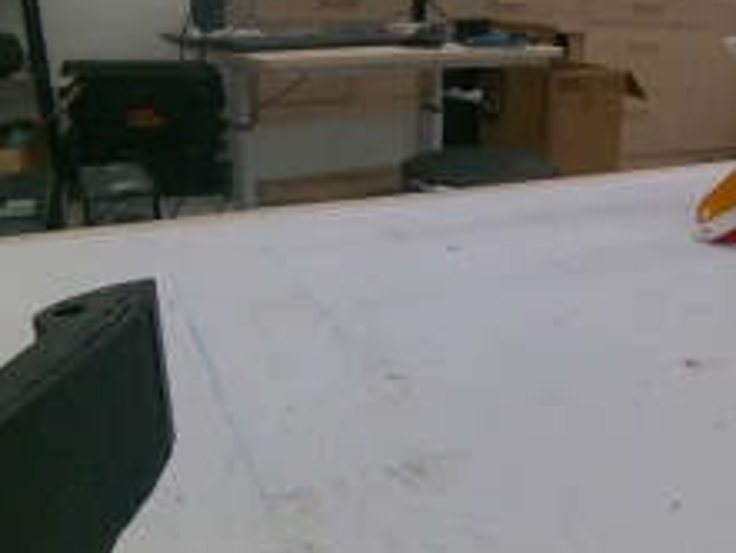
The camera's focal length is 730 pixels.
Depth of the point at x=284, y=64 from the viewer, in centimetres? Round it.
152 cm
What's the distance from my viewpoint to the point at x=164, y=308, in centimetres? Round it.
34 cm
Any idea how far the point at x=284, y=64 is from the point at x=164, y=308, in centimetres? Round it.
127 cm
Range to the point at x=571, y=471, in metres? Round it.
0.22 m
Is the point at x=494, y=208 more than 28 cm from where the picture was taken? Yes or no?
Yes
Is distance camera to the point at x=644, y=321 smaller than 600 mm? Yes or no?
Yes
